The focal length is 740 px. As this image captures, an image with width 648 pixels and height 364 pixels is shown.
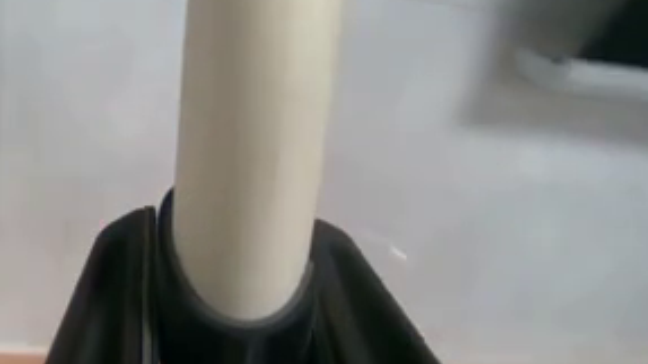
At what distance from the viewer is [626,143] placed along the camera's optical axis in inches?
34.48

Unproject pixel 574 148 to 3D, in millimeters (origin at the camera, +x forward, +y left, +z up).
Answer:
(856, -260, 33)

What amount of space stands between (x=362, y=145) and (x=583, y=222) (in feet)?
1.062

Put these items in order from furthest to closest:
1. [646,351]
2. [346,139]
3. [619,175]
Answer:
[646,351]
[619,175]
[346,139]

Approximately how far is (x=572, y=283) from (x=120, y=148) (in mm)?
612

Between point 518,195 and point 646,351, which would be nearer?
point 518,195

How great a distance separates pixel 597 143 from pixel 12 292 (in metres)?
0.640

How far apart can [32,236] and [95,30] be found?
0.212 m

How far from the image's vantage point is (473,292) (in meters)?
0.931

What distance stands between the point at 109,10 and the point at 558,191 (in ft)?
1.774

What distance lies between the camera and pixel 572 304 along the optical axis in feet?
3.263

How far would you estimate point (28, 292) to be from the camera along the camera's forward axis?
2.300 feet

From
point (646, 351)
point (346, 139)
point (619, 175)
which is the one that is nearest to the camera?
point (346, 139)

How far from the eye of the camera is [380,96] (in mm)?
733

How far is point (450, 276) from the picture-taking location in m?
0.903

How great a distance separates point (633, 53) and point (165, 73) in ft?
1.307

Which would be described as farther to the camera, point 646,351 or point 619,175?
point 646,351

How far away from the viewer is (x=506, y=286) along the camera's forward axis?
944 mm

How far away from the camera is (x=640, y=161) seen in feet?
2.937

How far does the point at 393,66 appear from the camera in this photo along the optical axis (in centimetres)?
72.1

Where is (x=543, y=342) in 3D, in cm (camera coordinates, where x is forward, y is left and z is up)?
(100.6, -28.0, -21.1)

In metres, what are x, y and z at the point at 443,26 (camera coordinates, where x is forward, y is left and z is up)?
(0.718, -0.103, 0.139)
